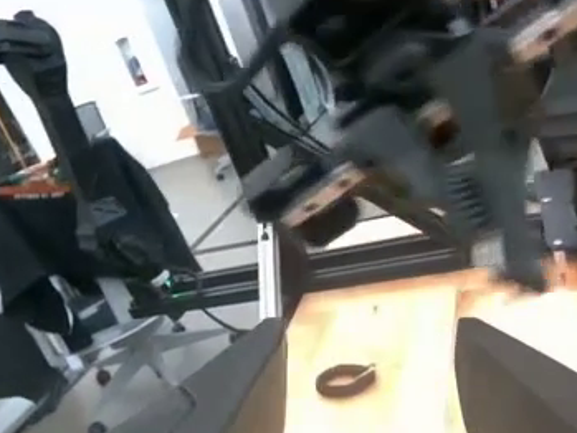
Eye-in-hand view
| depth of pixel (116, 108) | 5241 mm |
| camera range to pixel (81, 162) | 739 mm |
| direct distance pixel (167, 309)–pixel (81, 162) | 233 mm |
| farther target (pixel (533, 19), pixel (136, 182)) | pixel (136, 182) |
| range to pixel (167, 309) | 780 mm |
| pixel (470, 337) z-depth | 94 mm |
| pixel (490, 339) depth estimate | 90 mm |
